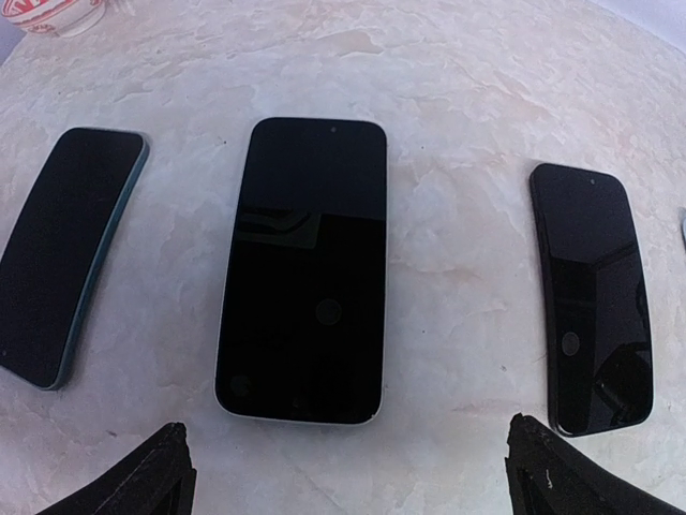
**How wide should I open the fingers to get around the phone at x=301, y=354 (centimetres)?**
The phone at x=301, y=354 has a width of 6.9 cm.

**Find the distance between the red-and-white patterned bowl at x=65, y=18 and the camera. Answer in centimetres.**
Measured from the camera, the red-and-white patterned bowl at x=65, y=18 is 19.4 cm away.

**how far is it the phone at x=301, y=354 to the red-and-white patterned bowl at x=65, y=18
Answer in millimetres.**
The segment joining the phone at x=301, y=354 and the red-and-white patterned bowl at x=65, y=18 has a length of 302 mm.

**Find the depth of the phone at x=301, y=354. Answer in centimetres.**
The phone at x=301, y=354 lies at roughly 15.2 cm from the camera.

